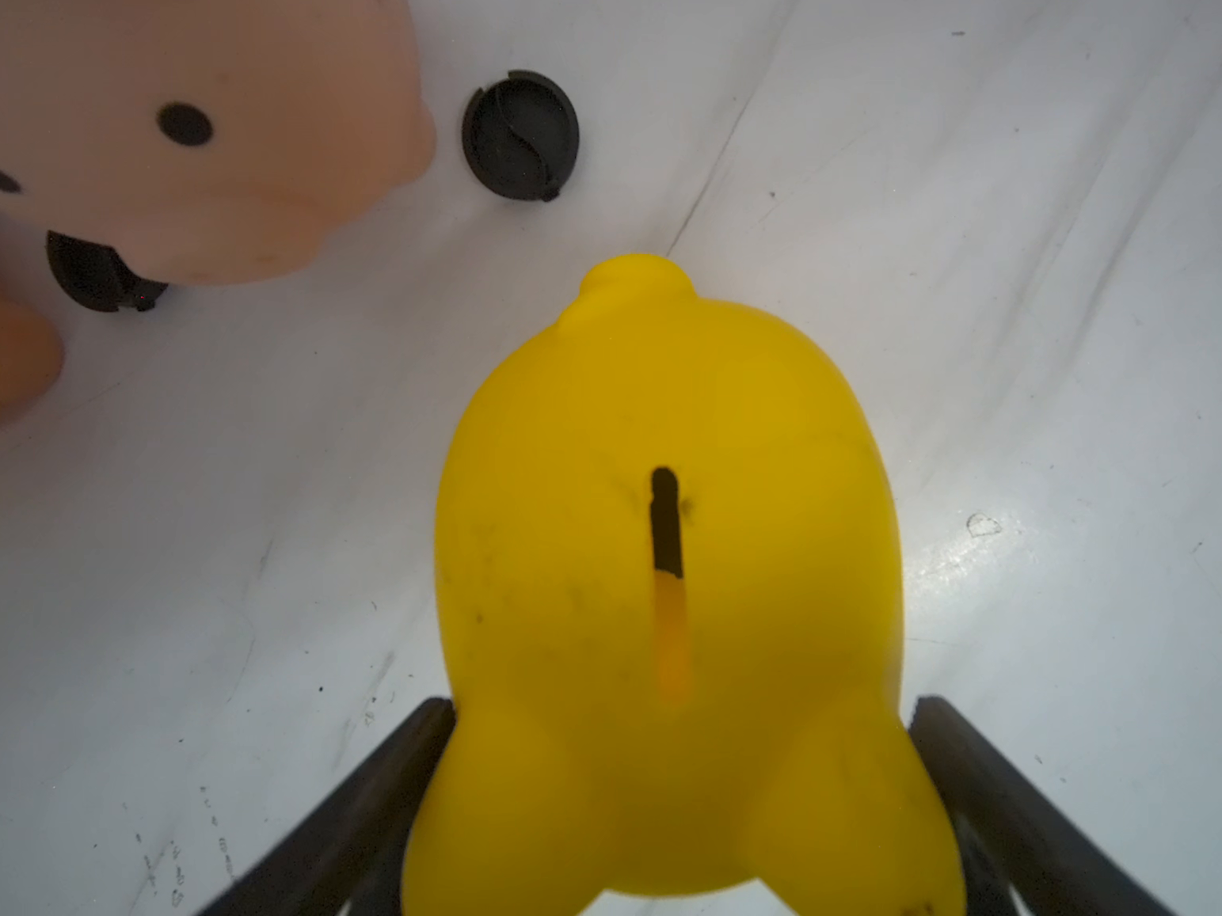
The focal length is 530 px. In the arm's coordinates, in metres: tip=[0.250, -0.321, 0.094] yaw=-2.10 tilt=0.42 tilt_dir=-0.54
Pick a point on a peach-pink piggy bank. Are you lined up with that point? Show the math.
Peach-pink piggy bank: pixel (188, 115)
Where the gripper would land: (686, 730)
Offset right in the image ~ -0.089 m
Offset up in the image ~ 0.103 m
Image right, in the arm's axes = (cos(yaw), sin(yaw)) = (cos(-2.10), sin(-2.10)) = (-0.505, -0.863)
Image up, in the arm's axes = (-sin(yaw), cos(yaw)) = (0.863, -0.505)
Move = offset right * image right + offset up * image up = -0.089 * (-0.505, -0.863) + 0.103 * (0.863, -0.505) = (0.134, 0.025) m
New position = tip + move = (0.250, -0.321) + (0.134, 0.025) = (0.384, -0.296) m
Length of the move = sqrt(0.134**2 + 0.025**2) = 0.136 m
Lined up (within 0.02 m)? 0.136 >= 0.02, so no
